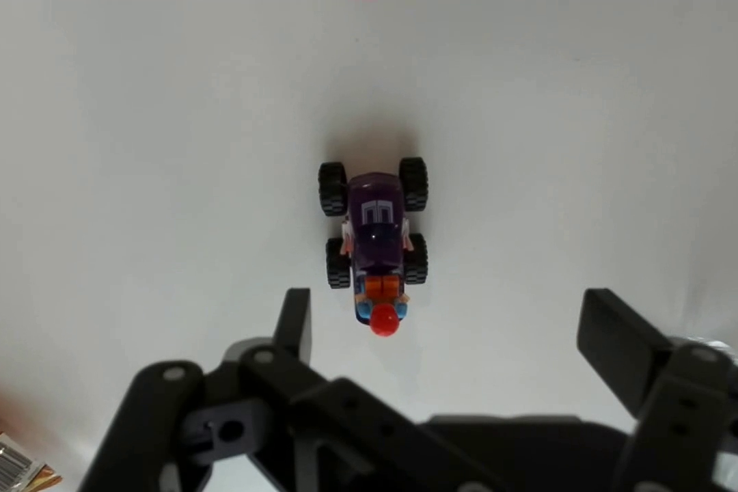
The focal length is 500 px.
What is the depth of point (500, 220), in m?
0.279
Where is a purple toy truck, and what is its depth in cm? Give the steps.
Pixel: (376, 257)
Endpoints: (372, 172), (382, 336)
Apparent span = sqrt((382 - 372)^2 + (336 - 172)^2) = 164 px
True span: about 7.6 cm
Distance from the camera = focal length * true span / apparent span = 500 * 7.6 / 164 = 23.2 cm
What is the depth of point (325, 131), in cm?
26.1
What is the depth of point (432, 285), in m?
0.292
